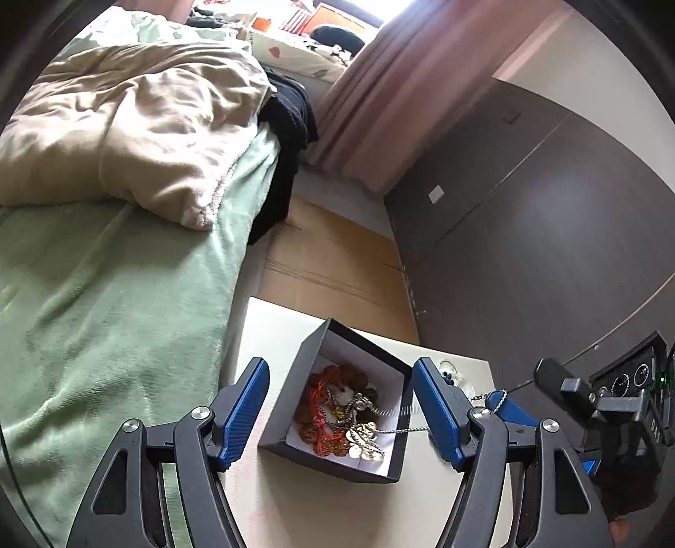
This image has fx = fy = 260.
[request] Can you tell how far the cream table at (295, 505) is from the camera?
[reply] about 0.159 metres
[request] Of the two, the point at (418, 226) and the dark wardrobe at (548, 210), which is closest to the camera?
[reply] the dark wardrobe at (548, 210)
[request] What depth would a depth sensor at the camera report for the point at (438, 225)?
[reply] about 1.155 metres
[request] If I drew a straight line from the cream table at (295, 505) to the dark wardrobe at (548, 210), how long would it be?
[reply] about 1.016 metres
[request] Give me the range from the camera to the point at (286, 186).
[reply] about 0.812 metres
